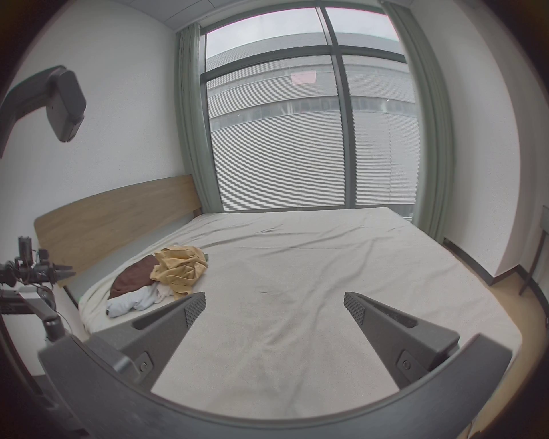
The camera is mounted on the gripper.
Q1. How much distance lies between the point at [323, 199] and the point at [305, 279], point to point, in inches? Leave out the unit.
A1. 42.1

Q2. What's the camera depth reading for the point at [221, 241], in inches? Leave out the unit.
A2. 35.4

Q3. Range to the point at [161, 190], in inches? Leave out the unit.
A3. 43.2

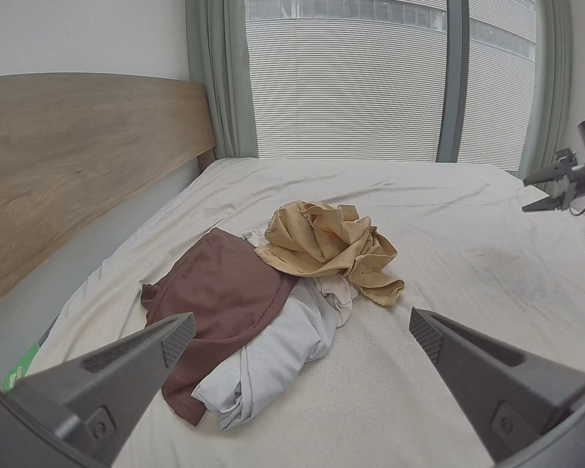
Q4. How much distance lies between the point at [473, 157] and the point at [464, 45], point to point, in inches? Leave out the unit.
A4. 30.9

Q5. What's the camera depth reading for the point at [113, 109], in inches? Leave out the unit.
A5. 20.6

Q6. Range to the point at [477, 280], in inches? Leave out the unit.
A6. 17.7

